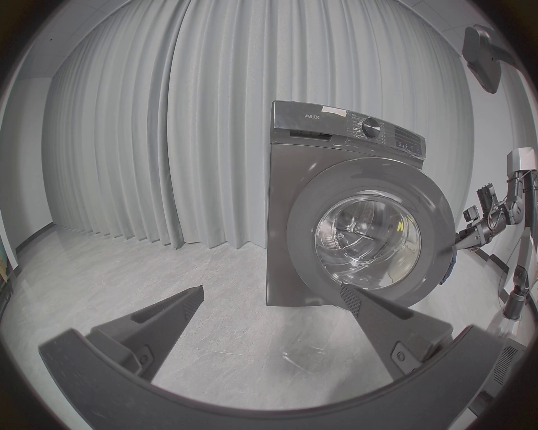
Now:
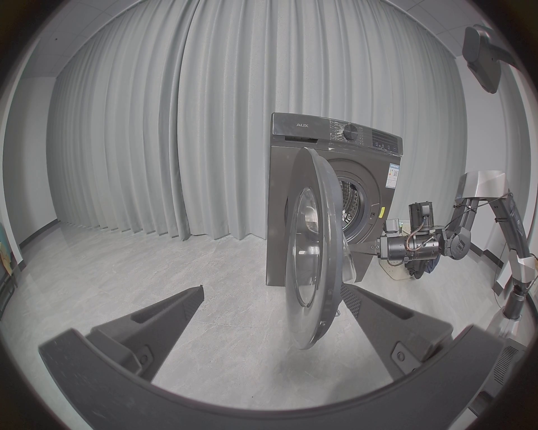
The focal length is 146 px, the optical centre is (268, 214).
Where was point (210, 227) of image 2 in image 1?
[205, 234]
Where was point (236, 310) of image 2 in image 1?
[232, 334]
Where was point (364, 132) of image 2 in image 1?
[386, 129]
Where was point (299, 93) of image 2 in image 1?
[303, 86]
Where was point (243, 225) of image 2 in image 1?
[240, 233]
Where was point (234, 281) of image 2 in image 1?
[230, 299]
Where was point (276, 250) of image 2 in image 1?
[277, 270]
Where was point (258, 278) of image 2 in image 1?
[257, 295]
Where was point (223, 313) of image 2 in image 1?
[217, 338]
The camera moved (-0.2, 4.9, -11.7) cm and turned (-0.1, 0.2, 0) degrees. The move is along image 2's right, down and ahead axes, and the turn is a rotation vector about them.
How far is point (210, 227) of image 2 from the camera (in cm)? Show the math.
In image 1: (205, 234)
Lens distortion: small
Without the rotation = (205, 234) rotated by (0.1, -0.2, 0) degrees = (204, 234)
Parallax in y = 234 - 227 = 7 px, too small to triangulate
Depth by eye ~ 116.7 cm
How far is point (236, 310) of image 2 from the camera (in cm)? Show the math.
In image 1: (232, 334)
Lens distortion: too large to triangulate
Depth by eye ~ 62.5 cm
